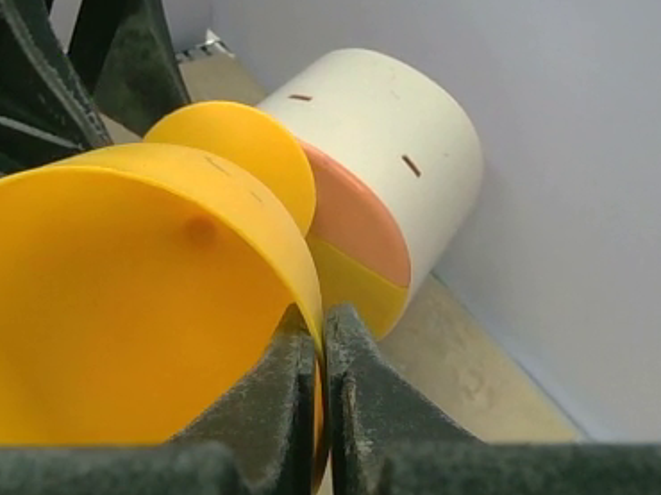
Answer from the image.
i need the depth for the point at [247, 83]
Give it in metres.
Approx. 0.978 meters.

How far away from the viewer does the point at [172, 140] sit, in metres?
Approx. 0.270 meters.

For this image, determine the depth of the point at [308, 272]. Give it in metres.
Approx. 0.147 meters.

